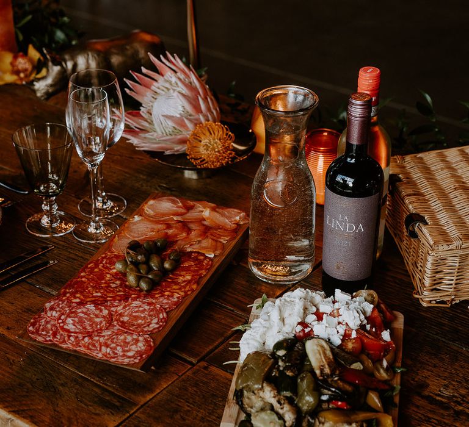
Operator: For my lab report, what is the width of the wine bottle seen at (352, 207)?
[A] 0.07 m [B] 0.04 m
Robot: [A] 0.07 m
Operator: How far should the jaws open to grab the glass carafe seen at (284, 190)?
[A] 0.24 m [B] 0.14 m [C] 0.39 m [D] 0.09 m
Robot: [D] 0.09 m
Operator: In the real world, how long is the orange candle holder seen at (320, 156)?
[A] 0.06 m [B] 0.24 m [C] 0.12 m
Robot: [C] 0.12 m
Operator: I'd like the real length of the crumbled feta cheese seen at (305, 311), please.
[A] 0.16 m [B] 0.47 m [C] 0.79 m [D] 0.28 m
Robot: [A] 0.16 m
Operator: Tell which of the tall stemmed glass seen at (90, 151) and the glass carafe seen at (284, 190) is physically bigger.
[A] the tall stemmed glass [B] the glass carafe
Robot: [B] the glass carafe
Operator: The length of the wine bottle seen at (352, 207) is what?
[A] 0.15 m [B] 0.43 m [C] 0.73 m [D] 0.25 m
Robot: [D] 0.25 m
